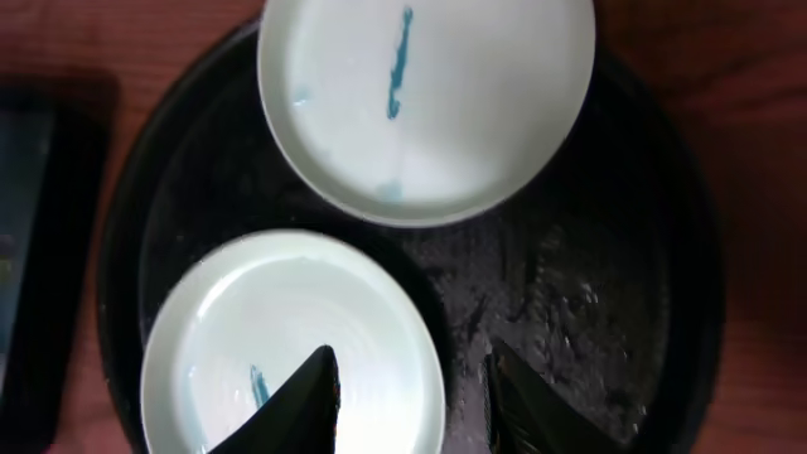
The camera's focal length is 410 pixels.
Input: Where does the smeared plate at (284, 294) sit, left or right, with respect to the gripper?
Output: Left.
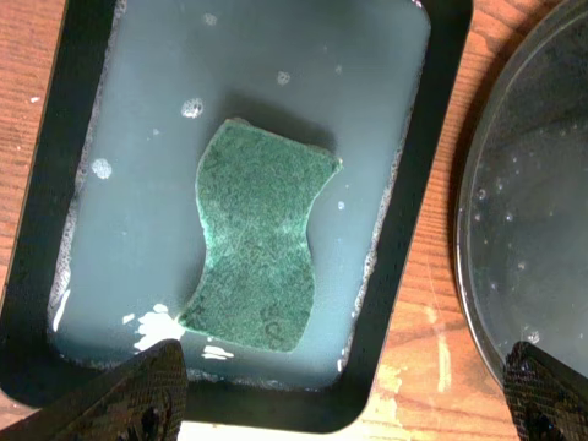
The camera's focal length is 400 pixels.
Input: Where does the green sponge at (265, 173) sit, left or right, with respect to the gripper?
Output: Left.
